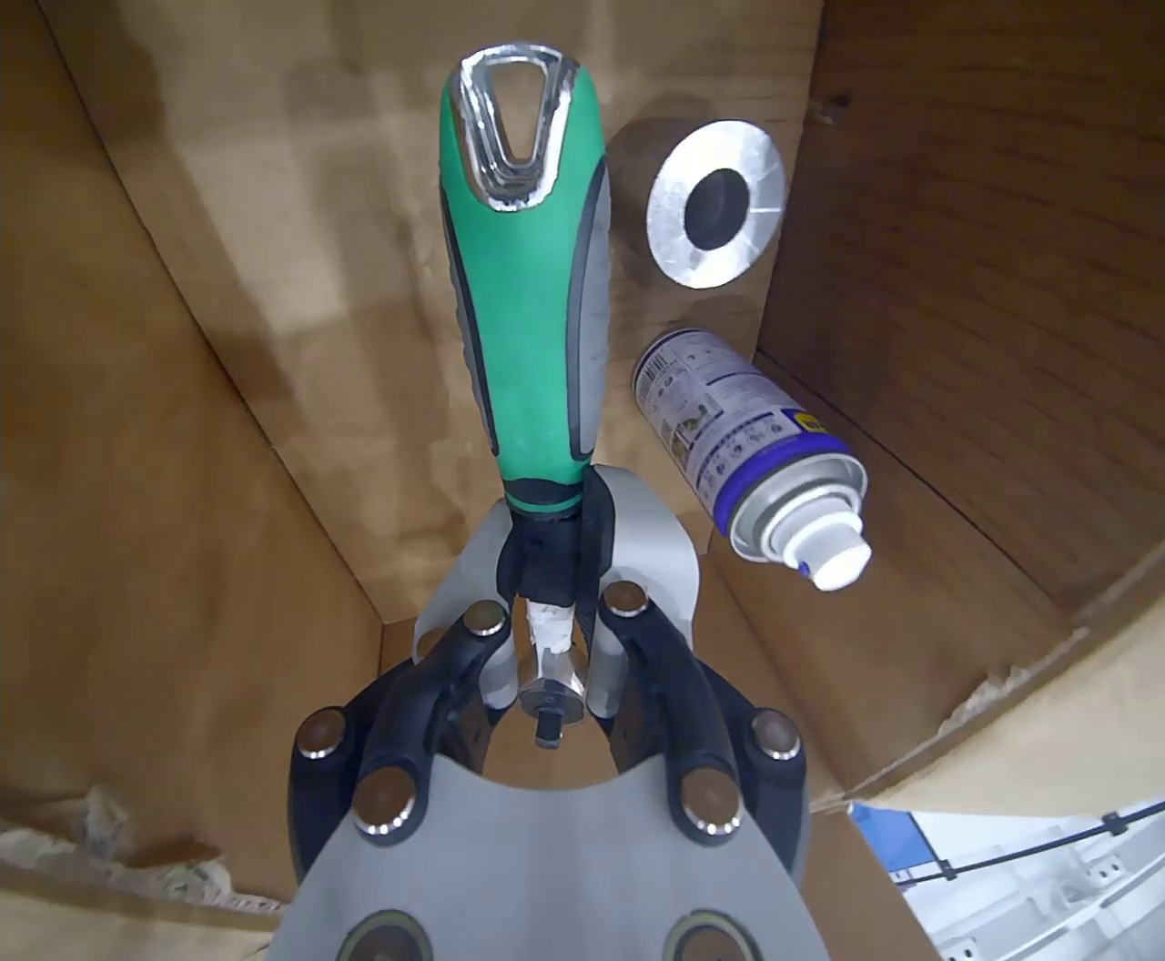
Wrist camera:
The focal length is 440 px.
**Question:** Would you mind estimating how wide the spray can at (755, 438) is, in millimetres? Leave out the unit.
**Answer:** 45

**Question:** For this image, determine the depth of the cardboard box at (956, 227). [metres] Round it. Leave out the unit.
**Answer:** 0.10

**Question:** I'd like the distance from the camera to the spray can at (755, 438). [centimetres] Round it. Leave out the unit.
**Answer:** 13

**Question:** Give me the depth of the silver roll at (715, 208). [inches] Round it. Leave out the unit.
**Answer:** 5

